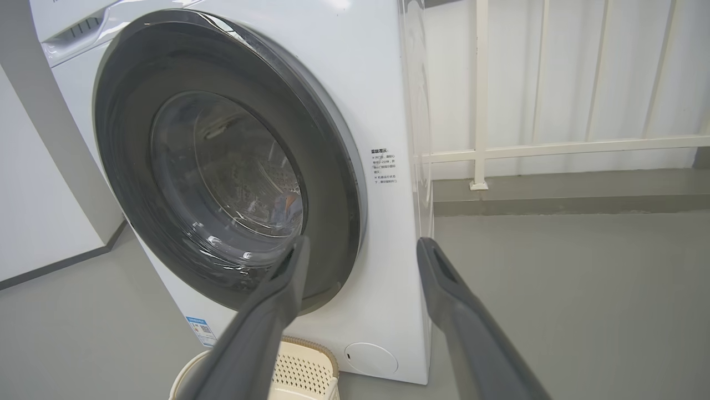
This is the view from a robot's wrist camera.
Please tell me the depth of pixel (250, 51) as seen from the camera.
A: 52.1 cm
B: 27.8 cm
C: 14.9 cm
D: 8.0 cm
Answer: B
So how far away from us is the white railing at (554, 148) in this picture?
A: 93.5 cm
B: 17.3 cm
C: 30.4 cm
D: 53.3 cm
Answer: A
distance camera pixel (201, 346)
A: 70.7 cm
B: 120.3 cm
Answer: A
